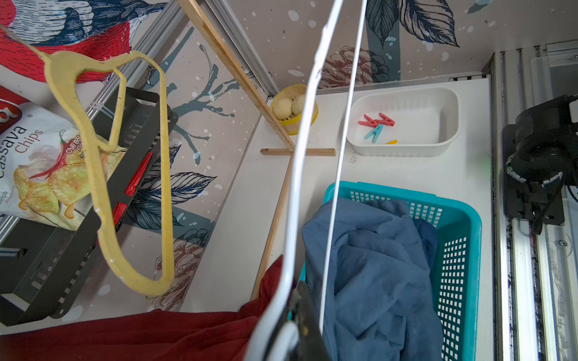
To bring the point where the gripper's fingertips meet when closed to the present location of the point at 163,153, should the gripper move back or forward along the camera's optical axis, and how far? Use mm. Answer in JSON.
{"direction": "forward", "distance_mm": 185}

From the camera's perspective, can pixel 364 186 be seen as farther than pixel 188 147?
No

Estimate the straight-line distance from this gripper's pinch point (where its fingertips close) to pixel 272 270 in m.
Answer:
0.473

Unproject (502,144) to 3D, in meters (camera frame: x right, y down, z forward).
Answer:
(0.462, -0.063, 0.434)

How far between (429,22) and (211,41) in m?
0.543

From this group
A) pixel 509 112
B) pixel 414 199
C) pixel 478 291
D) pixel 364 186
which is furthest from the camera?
pixel 509 112

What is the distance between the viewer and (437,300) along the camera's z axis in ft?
1.217

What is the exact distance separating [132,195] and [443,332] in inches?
23.26

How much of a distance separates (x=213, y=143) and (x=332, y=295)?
60.5cm

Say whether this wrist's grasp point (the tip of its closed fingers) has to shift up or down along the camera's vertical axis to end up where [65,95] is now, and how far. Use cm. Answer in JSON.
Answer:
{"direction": "up", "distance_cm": 12.3}

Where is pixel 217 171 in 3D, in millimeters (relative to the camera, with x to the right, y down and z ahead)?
(-260, -18, 755)

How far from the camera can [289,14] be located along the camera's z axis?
2.017ft

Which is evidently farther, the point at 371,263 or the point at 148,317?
the point at 148,317

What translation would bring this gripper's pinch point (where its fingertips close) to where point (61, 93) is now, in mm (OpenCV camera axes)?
(-212, -123, 94)

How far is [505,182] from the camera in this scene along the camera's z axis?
0.400 meters

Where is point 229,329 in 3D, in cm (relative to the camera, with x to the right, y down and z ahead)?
(-7.5, 18.5, 26.2)

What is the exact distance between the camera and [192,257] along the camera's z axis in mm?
692

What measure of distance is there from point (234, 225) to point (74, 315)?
402mm

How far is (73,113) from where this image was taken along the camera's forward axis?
19.0cm

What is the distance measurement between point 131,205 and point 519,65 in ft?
3.411

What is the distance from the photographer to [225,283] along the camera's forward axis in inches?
23.25

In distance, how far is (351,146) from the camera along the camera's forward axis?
0.597 meters

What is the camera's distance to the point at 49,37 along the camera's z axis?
392 millimetres

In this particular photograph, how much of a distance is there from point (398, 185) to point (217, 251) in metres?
0.559

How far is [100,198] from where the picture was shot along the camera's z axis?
0.560 ft

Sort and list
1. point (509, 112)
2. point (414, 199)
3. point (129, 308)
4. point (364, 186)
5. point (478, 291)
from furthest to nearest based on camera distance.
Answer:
1. point (129, 308)
2. point (509, 112)
3. point (364, 186)
4. point (414, 199)
5. point (478, 291)

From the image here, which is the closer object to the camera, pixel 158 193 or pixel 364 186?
pixel 364 186
